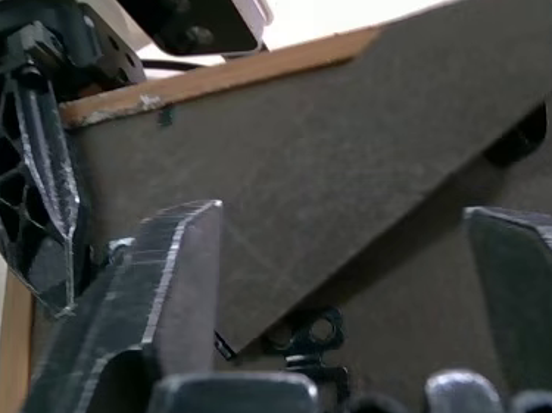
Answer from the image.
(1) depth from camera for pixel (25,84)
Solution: Approximately 0.175 m
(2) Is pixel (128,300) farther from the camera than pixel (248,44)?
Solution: No
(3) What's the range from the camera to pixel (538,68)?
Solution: Approximately 0.156 m
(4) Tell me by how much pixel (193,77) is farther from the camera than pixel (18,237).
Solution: Approximately 0.026 m
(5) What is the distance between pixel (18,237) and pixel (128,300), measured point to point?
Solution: Approximately 0.102 m
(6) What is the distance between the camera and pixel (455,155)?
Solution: Approximately 0.152 m
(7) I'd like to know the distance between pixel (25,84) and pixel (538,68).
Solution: Approximately 0.148 m
